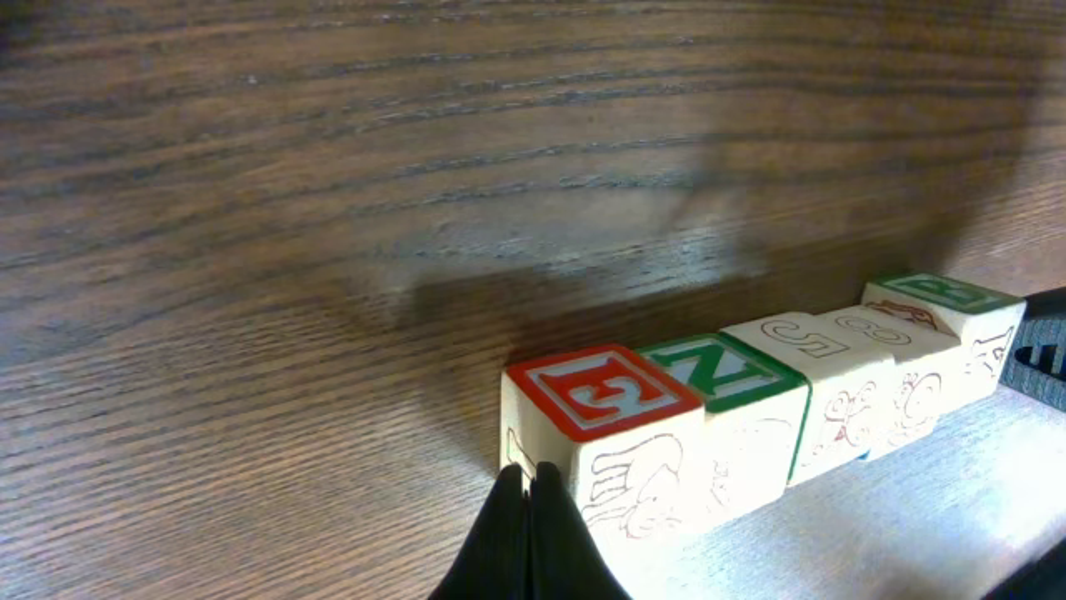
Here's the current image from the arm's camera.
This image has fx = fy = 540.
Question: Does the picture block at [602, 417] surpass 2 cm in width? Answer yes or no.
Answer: yes

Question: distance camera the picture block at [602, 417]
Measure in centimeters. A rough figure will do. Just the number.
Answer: 10

